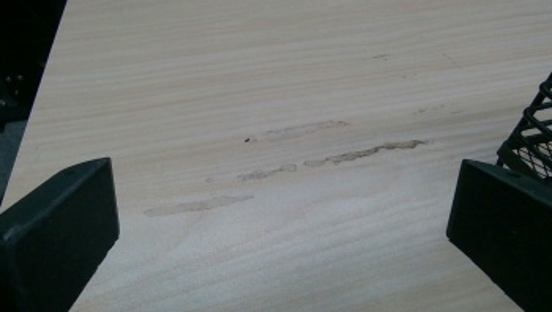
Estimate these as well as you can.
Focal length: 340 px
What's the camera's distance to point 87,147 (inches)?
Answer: 6.7
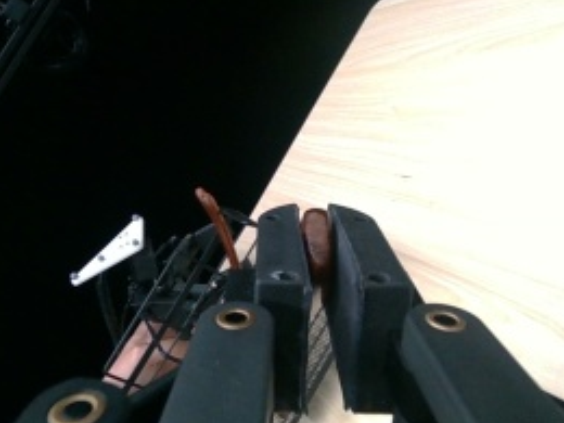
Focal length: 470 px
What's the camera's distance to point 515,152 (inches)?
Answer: 14.4
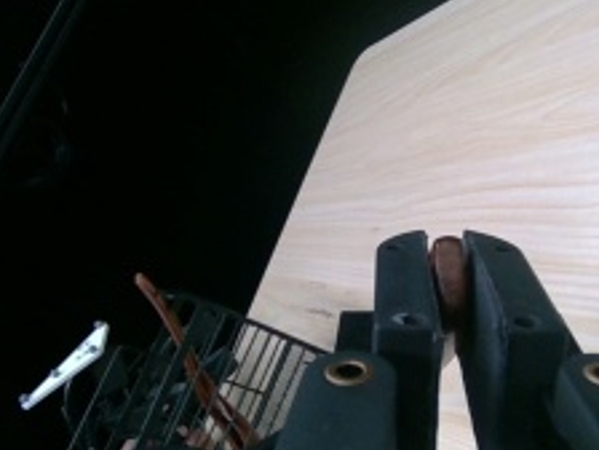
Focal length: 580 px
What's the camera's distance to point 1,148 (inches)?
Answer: 41.4
